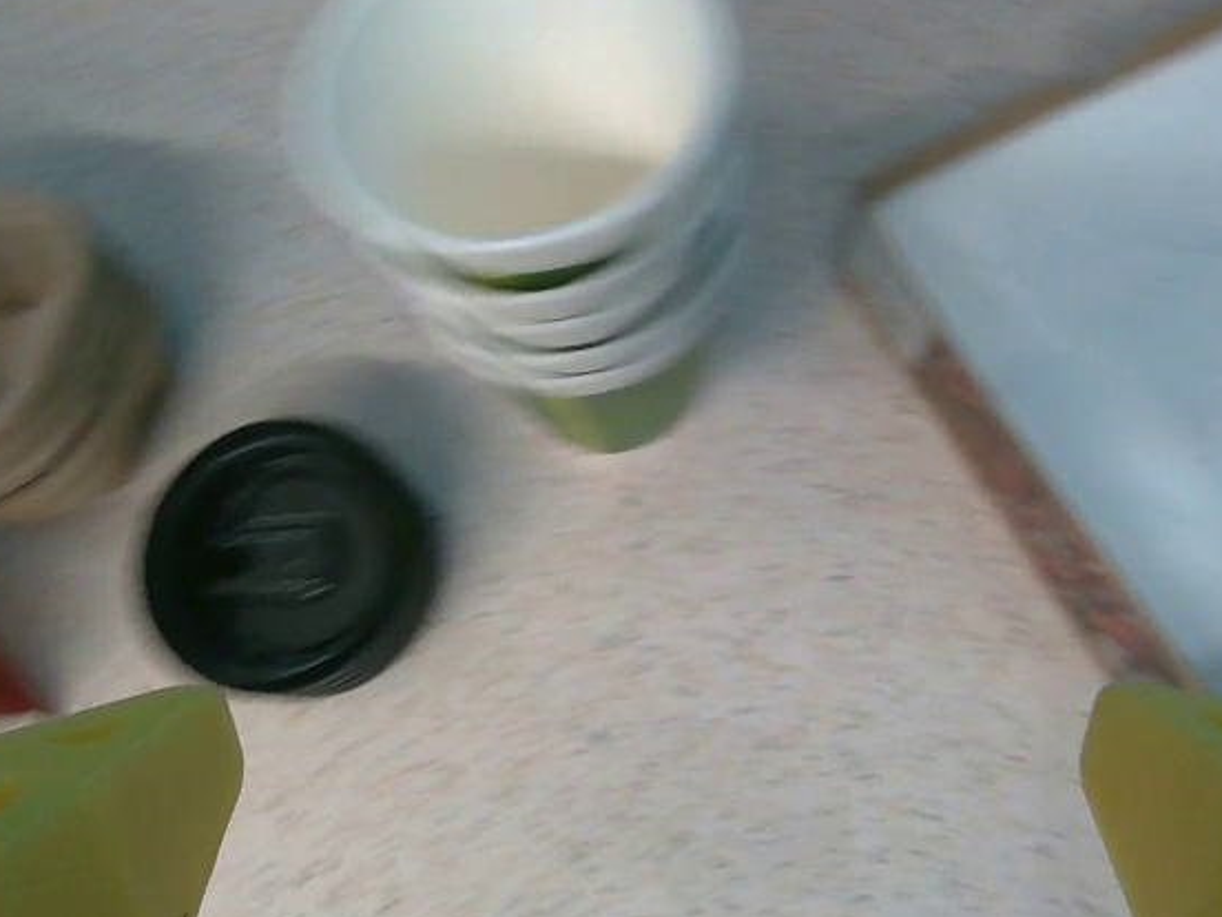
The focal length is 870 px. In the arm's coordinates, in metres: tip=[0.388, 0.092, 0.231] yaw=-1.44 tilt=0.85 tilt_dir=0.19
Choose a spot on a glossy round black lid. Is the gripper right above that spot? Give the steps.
Glossy round black lid: pixel (291, 552)
Where the gripper would land: (703, 754)
Gap right in the picture ~ -0.135 m
Gap up in the picture ~ 0.063 m
Picture right, in the arm's axes = (cos(yaw), sin(yaw)) = (cos(-1.44), sin(-1.44)) = (0.130, -0.991)
Picture up, in the arm's axes = (-sin(yaw), cos(yaw)) = (0.991, 0.130)
Move = gap right * picture right + gap up * picture up = -0.135 * (0.130, -0.991) + 0.063 * (0.991, 0.130) = (0.045, 0.142) m
Target = tip + move = (0.388, 0.092) + (0.045, 0.142) = (0.433, 0.234) m
Distance to move = sqrt(0.045**2 + 0.142**2) = 0.149 m
Lined up (within 0.02 m)? 0.149 >= 0.02, so no
